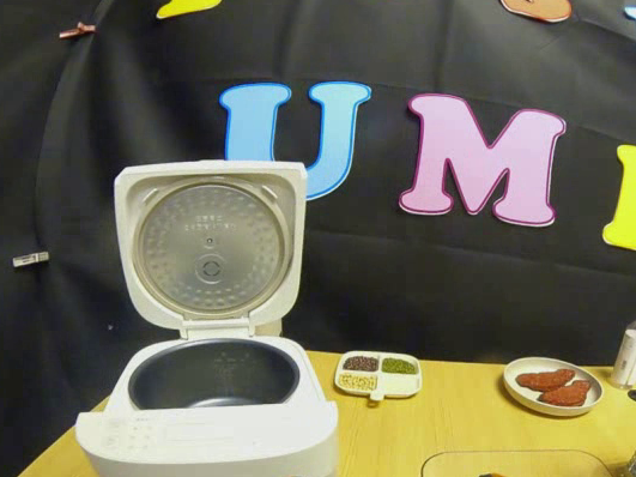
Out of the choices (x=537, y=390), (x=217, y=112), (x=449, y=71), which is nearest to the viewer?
(x=537, y=390)

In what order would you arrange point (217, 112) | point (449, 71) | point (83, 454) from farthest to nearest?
point (217, 112) → point (449, 71) → point (83, 454)

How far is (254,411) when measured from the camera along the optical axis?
0.280 meters

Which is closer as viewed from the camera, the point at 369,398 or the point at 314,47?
the point at 369,398

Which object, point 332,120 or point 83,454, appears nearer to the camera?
point 83,454

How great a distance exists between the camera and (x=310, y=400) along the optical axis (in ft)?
1.211

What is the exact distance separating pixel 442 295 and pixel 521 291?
18.7 cm

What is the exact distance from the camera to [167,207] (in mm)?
464

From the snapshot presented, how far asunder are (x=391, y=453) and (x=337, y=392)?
0.194 metres

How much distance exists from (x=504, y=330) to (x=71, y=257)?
1.110m

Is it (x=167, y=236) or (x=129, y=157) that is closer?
(x=167, y=236)

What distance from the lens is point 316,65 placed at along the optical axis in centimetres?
79.7

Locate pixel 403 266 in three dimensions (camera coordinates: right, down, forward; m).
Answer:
(0.182, 0.067, 0.807)

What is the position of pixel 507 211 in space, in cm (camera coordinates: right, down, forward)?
(40.2, -8.1, 75.8)

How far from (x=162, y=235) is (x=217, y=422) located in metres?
0.296

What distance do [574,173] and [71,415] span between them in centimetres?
144.8

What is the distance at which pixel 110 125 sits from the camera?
0.850m

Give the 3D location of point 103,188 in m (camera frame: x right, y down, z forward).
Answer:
(-0.550, -0.170, 0.870)

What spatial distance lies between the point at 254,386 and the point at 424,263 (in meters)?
0.476

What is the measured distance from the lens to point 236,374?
504mm

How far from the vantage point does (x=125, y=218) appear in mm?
448

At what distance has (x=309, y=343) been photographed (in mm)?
854

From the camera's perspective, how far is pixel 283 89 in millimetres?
810
